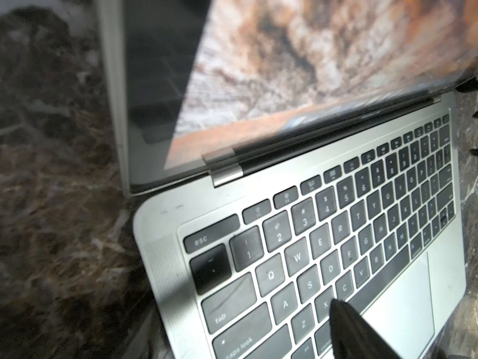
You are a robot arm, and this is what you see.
How far off is the laptop from the hand's fingertips, in m? Digits only. -> 0.033
From the fingertips, how far forward (along the gripper axis) is the keyboard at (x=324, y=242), in m? Digits only. -> 0.046
Can you confirm the jaws are lined up with the keyboard to within 0.02m? (yes/no) -> No
